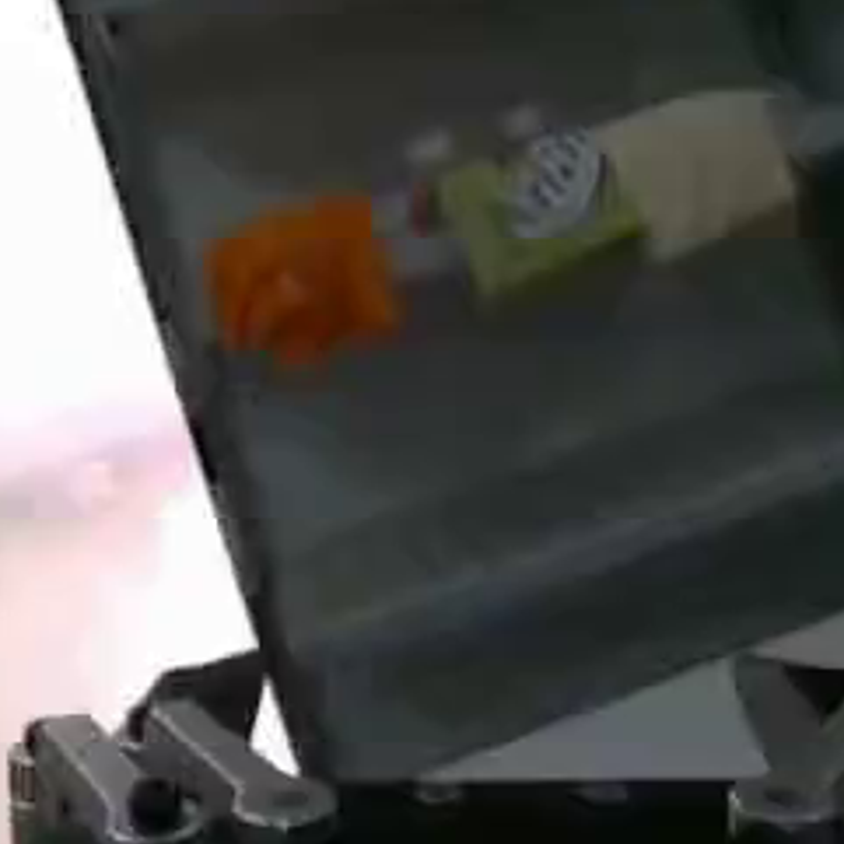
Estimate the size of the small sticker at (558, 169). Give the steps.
Real size ≈ 11.1 cm
Edge pixels: (558, 134), (558, 236)
Size in the image = 236 − 134 = 102 px
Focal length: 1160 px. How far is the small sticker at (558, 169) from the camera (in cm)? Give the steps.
Distance from the camera = focal length × real size / size in the image = 1160 × 11.1 / 102 = 126.2 cm
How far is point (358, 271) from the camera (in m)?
1.174
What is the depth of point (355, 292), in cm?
116.8
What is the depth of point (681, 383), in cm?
164.5
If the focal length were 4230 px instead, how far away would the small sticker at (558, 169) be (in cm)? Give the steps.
Distance from the camera = focal length × real size / size in the image = 4230 × 11.1 / 102 = 460.3 cm
